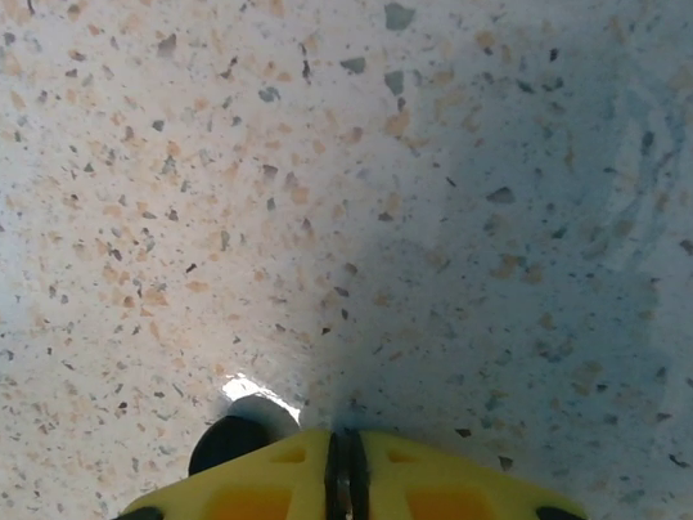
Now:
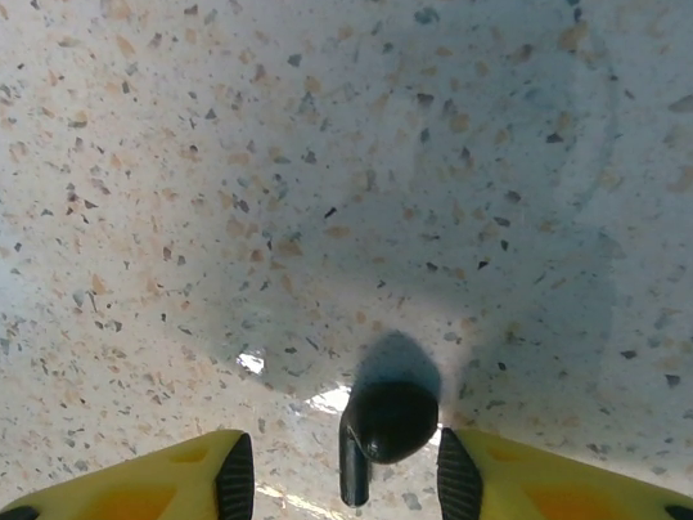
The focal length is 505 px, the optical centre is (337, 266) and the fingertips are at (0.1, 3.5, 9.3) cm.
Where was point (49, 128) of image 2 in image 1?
out of view
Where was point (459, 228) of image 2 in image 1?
[304, 294]
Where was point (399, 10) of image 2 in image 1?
[245, 88]
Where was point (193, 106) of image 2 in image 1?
[74, 158]
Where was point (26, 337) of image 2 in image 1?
out of view
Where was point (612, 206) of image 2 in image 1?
[441, 286]
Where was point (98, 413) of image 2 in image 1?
out of view
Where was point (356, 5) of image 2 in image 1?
[209, 81]
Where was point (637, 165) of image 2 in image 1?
[461, 249]
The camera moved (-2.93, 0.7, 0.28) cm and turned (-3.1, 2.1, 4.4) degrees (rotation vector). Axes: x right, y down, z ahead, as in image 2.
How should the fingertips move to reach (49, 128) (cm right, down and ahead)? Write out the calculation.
In image 1: out of view, so can't triangulate
Estimated depth ≈ 9.7 cm
Right of the camera = (x - centre x) × depth / focal length = (49 - 337) × 9.7 / 505 = -5.5 cm
Down from the camera = (y - centre y) × depth / focal length = (128 - 266) × 9.7 / 505 = -2.7 cm
Offset = (right, down, depth) - fingertips = (-5.5, -2.7, 9.7) - (0.1, 3.5, 9.3) = (-5.6, -6.2, 0.4) cm
Between the fingers? no
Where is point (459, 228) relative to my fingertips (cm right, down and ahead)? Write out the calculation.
In image 1: (304, 294)
Lens distortion: small
With the camera's turn undone = (304, 294) rotated by (3.1, -2.1, -4.4) degrees = (287, 270)
Shift in x = 287 - 459 = -172 px
Pixels from centre = 287 - 337 = -50 px
Depth = (focal length × move right - pixels from centre × move ahead) / shift = (505 × (-2.93) - (-50) × 0.28) / (-172) = (-1479.65 - (-14)) / (-172) = -1465.65 / (-172) = 8.5 cm
Right of the camera = (x - centre x) × depth / focal length = (459 - 337) × 8.5 / 505 = 2.1 cm
Down from the camera = (y - centre y) × depth / focal length = (228 - 266) × 8.5 / 505 = -0.6 cm
Offset = (right, down, depth) - fingertips = (2.1, -0.6, 8.5) - (0.1, 3.5, 9.3) = (2.0, -4.1, -0.8) cm
Between the fingers? no
